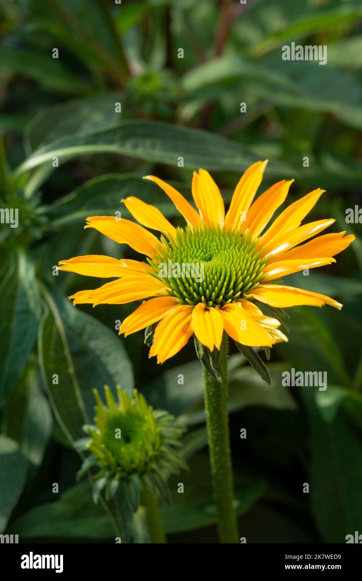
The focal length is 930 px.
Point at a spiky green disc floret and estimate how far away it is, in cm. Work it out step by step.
Pixel: (208, 265)
Edge pixels: (151, 265), (263, 265)
Apparent size = 263 − 151 = 112 px
Actual size ≈ 3.1 cm
Depth = focal length × actual size / apparent size = 930 × 3.1 / 112 = 25.7 cm
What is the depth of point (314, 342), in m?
0.38
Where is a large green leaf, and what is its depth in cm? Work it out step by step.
Pixel: (156, 148)
Edge pixels: (31, 155), (295, 171)
Apparent size = √((295 − 31)² + (171 − 155)²) = 264 px
Actual size ≈ 10.0 cm
Depth = focal length × actual size / apparent size = 930 × 10.0 / 264 = 35.2 cm
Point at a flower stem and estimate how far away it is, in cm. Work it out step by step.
Pixel: (221, 447)
Edge pixels: (224, 333), (226, 541)
Apparent size = √((226 − 224)² + (541 − 333)²) = 208 px
Actual size ≈ 6.2 cm
Depth = focal length × actual size / apparent size = 930 × 6.2 / 208 = 27.7 cm
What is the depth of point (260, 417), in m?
0.39
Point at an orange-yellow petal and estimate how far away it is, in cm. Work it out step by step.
Pixel: (121, 291)
Edge pixels: (70, 298), (162, 284)
Apparent size = √((162 − 70)² + (298 − 284)²) = 93 px
Actual size ≈ 2.4 cm
Depth = focal length × actual size / apparent size = 930 × 2.4 / 93 = 24.0 cm
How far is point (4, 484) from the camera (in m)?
0.33
